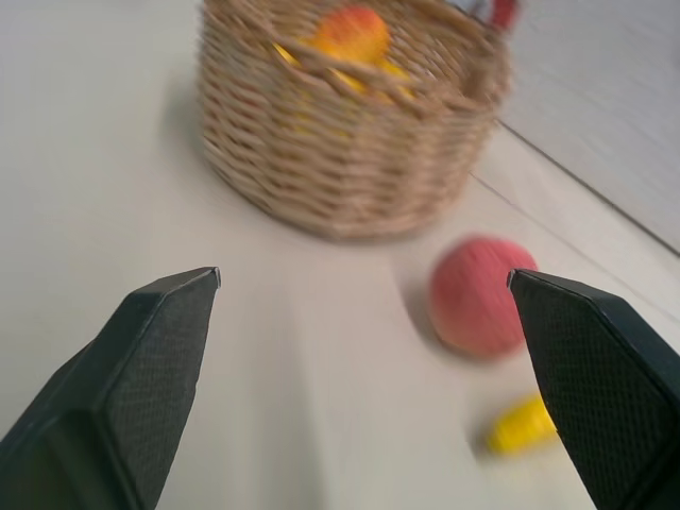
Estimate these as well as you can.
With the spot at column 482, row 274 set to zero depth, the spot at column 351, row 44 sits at 3.9 inches.
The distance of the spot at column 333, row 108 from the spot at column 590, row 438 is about 6.7 inches.
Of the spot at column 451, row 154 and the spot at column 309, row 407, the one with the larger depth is the spot at column 451, row 154.
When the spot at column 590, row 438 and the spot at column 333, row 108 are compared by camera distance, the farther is the spot at column 333, row 108.
